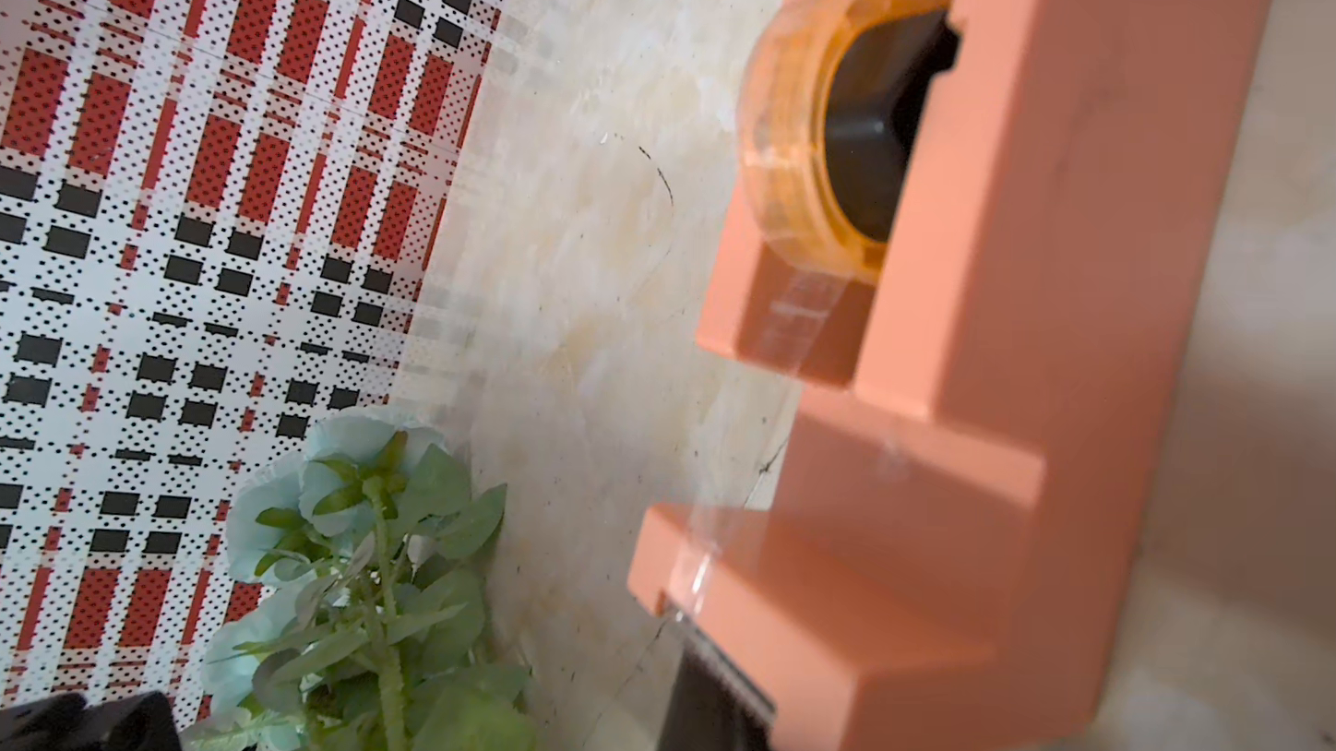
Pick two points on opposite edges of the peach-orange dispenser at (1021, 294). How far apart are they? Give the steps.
Real span ≈ 6.7 cm
Edge pixels: (726, 222), (1186, 335)
Apparent span = sqrt((1186 - 726)^2 + (335 - 222)^2) = 474 px
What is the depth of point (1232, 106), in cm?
8.8
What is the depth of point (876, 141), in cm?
7.2
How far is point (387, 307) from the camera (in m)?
0.601
